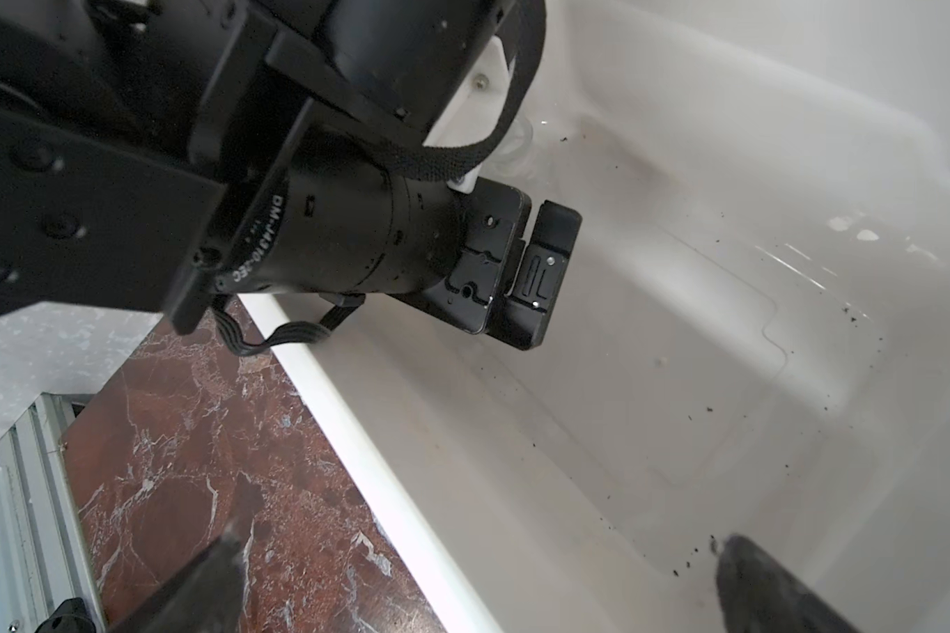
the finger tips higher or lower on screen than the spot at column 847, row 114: lower
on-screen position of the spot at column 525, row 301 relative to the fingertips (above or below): above
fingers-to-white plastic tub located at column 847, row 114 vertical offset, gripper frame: up 0.06 m
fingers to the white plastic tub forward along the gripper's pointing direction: 0.14 m
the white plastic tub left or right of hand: right
